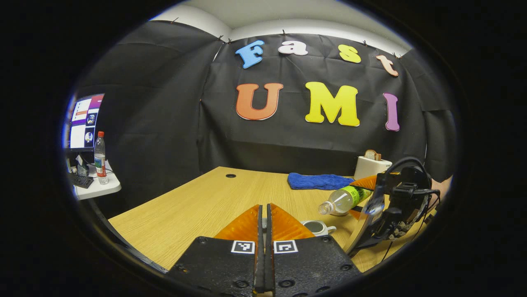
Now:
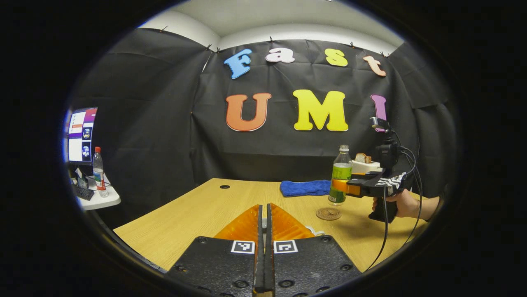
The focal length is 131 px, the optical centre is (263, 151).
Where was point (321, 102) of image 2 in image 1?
[333, 95]
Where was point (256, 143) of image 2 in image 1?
[266, 133]
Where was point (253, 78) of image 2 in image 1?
[265, 69]
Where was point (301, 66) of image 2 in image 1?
[314, 59]
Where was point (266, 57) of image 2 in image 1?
[279, 48]
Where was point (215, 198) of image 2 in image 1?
[220, 187]
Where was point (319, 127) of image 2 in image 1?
[331, 120]
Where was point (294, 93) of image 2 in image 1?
[307, 85]
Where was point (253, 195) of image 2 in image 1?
[260, 186]
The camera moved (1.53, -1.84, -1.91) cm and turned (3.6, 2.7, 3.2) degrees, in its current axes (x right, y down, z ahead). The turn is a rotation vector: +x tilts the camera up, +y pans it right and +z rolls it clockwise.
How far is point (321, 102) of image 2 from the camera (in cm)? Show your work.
Same point in image 1: (333, 95)
Lens distortion: too large to triangulate
Estimated depth ≈ 73.6 cm
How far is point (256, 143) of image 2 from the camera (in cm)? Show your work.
Same point in image 1: (266, 133)
Lens distortion: small
Corrected for the turn = (266, 133) rotated by (-3.6, -2.7, -3.2) degrees = (259, 141)
Shift in x = 259 - 256 = 3 px, too small to triangulate
Estimated depth ≈ 80.5 cm
